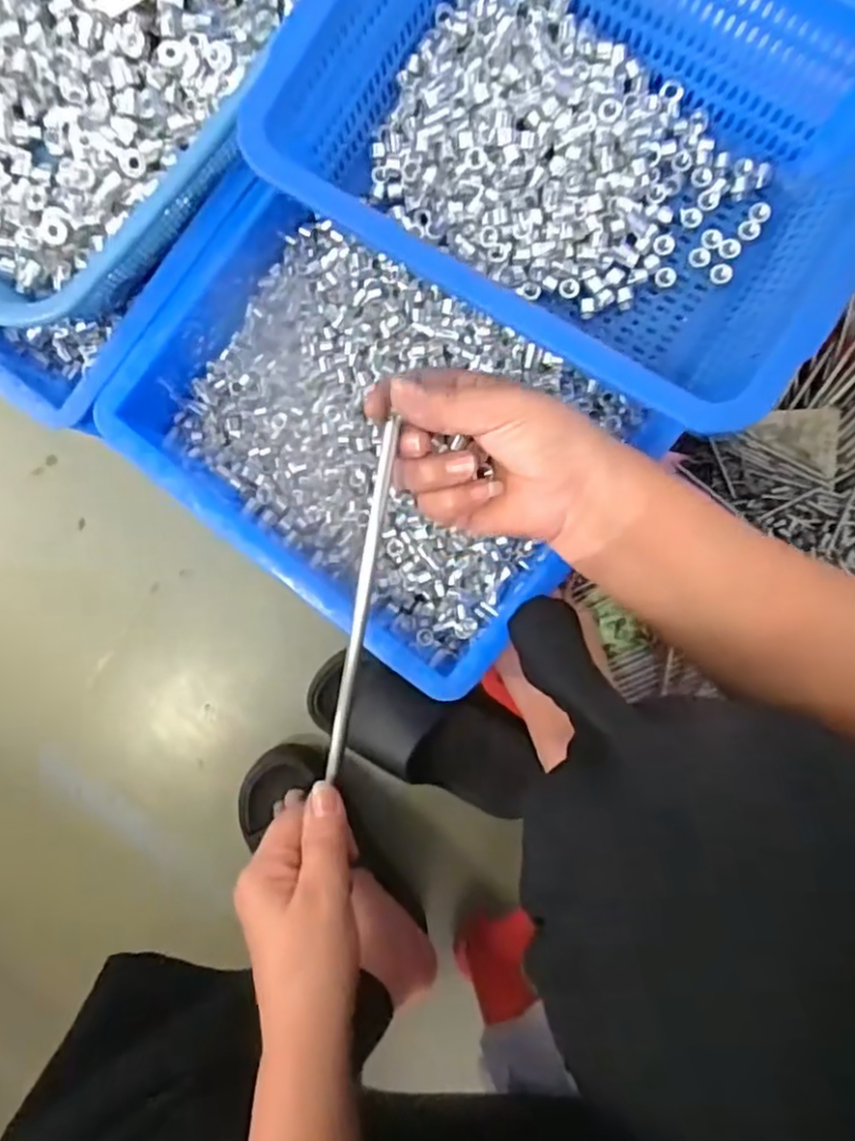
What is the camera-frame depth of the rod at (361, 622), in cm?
36.7
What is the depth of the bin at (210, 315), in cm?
47.4
